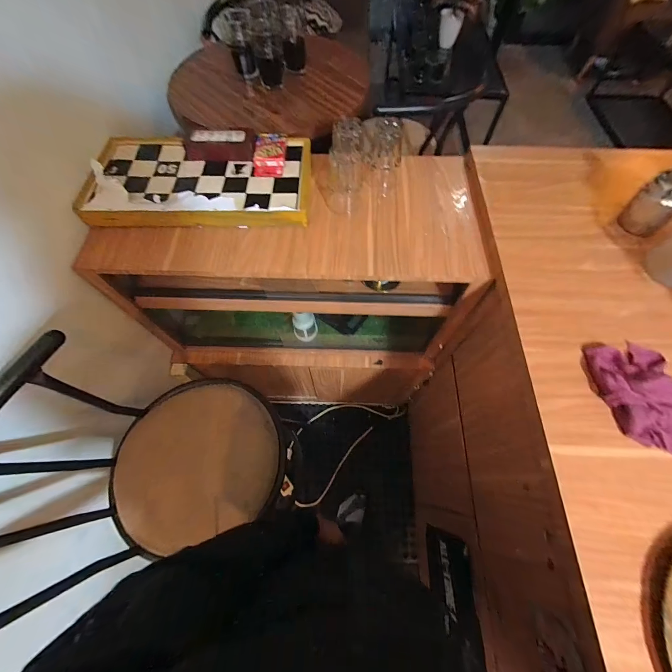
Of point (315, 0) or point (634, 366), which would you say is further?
point (315, 0)

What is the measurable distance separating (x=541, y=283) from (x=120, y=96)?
1050mm

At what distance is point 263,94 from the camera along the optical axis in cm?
86.0

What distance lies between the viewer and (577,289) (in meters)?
0.581

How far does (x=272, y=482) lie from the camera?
0.667 m

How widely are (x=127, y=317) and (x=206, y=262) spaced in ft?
1.037

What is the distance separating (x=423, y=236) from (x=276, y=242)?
0.335 metres

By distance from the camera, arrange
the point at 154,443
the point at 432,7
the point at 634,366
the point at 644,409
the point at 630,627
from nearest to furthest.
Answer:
the point at 630,627 → the point at 644,409 → the point at 634,366 → the point at 154,443 → the point at 432,7

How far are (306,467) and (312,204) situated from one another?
1.158 meters

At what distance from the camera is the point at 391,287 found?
81.0 centimetres

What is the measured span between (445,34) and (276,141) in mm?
2056

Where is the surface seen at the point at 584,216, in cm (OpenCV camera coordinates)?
(53.9, -25.9, 64.1)

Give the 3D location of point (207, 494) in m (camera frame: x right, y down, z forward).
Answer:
(-0.277, 0.341, 0.642)

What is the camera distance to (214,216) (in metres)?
0.671

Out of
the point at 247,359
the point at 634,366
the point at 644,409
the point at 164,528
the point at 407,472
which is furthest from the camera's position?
the point at 407,472

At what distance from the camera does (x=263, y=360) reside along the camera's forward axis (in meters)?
1.041

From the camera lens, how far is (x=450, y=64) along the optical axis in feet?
6.073

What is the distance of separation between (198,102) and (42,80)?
1.236 feet

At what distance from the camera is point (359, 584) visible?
1.122m

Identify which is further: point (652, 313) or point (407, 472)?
point (407, 472)

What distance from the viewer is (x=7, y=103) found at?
1.606 ft

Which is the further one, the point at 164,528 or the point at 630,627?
the point at 164,528

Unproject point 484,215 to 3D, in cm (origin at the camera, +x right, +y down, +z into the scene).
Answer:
(33.5, -27.2, 66.9)
